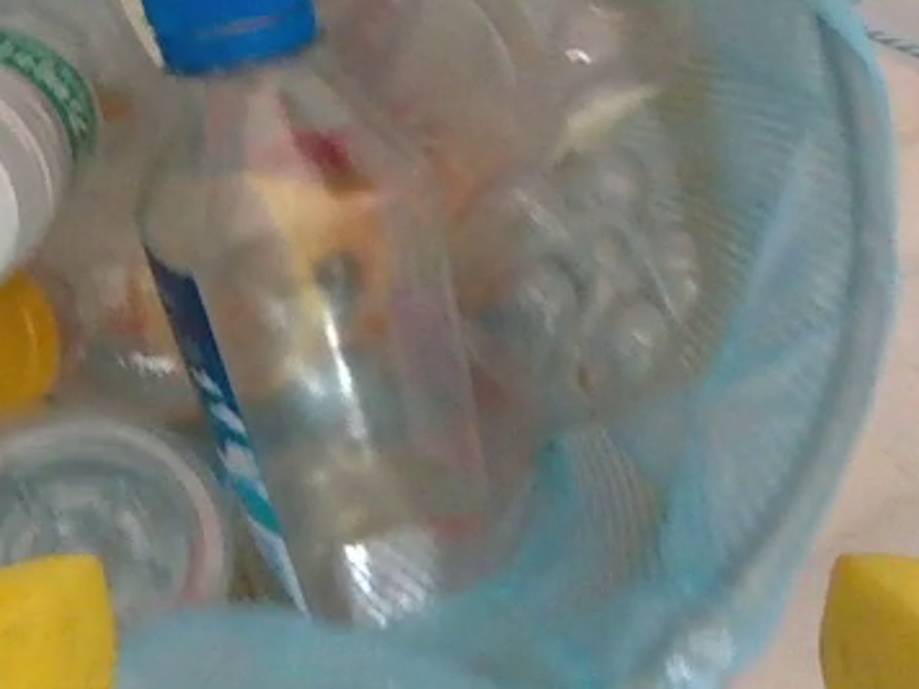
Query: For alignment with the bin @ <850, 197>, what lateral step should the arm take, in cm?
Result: 7.7 centimetres to the right
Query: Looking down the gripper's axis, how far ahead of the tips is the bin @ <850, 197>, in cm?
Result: Approx. 11.5 centimetres
